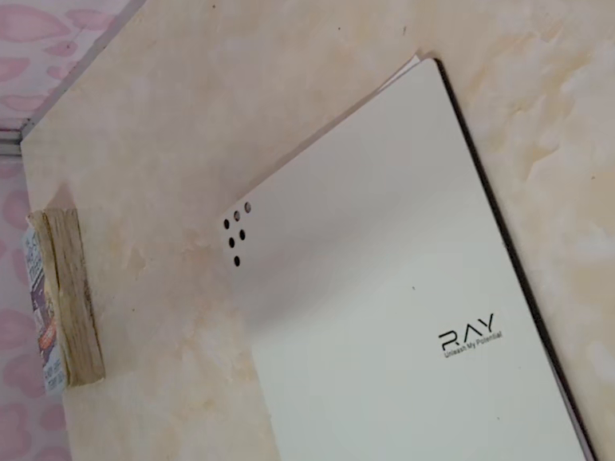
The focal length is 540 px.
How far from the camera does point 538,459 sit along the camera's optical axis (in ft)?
0.923

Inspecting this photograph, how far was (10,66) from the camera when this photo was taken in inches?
28.64

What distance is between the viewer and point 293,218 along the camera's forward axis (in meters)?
0.421

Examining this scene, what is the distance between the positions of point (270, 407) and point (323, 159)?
196 mm

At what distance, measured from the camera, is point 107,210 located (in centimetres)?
66.3

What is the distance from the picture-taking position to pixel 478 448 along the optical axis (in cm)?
31.0

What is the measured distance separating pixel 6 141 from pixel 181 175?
0.473 m

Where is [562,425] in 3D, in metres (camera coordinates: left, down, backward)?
(-0.137, 0.099, -0.269)

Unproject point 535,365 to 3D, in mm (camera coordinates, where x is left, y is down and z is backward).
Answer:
(-126, 70, -278)

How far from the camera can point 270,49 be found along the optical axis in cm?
43.3

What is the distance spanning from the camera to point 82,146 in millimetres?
703

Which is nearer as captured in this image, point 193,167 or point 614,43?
point 614,43

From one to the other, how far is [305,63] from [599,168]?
0.759 ft

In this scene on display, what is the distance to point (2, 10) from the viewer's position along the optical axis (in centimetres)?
62.3

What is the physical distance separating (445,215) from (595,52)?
12.2cm

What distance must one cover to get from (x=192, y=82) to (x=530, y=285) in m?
0.360

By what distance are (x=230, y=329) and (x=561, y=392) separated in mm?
300

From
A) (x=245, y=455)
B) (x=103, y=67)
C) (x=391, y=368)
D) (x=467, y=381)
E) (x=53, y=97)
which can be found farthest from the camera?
(x=53, y=97)

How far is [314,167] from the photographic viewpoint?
1.315 ft

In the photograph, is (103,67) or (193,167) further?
(103,67)

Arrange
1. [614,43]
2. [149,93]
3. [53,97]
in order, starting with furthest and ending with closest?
[53,97], [149,93], [614,43]

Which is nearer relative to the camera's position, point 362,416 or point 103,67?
point 362,416

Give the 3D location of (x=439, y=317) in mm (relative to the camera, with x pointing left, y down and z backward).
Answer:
(-84, 51, -327)
